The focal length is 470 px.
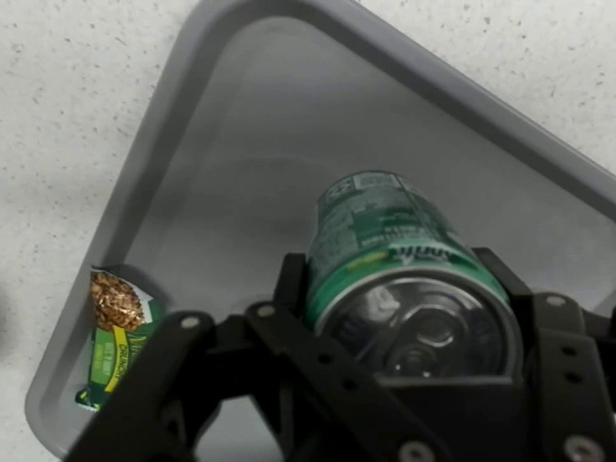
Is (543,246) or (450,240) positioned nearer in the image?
(450,240)

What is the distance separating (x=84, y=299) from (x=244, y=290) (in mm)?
107

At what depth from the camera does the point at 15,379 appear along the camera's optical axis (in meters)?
0.379

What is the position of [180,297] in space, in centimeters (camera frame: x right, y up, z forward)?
(-8.8, -4.6, 32.1)

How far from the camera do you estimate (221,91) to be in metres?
0.256

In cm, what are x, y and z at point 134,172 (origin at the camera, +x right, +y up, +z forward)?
(-9.9, 3.3, 26.6)

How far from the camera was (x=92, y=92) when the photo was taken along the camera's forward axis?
0.875ft

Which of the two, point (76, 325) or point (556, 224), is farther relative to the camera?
point (76, 325)

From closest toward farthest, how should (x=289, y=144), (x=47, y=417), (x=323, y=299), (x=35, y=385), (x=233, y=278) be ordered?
1. (x=323, y=299)
2. (x=289, y=144)
3. (x=233, y=278)
4. (x=35, y=385)
5. (x=47, y=417)

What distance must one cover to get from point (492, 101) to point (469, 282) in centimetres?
13.7

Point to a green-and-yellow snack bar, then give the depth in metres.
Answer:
(119,352), 0.316 metres

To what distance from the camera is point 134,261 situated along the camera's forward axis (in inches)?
12.30

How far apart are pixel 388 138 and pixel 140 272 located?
0.185 m

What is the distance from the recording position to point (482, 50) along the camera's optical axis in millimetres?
236

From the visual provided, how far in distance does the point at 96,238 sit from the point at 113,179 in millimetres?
38

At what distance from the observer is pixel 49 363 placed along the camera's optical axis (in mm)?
342

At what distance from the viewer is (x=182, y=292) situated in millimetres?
319

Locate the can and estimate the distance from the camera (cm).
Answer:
(385, 224), 14.1 cm

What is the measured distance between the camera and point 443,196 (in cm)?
26.9
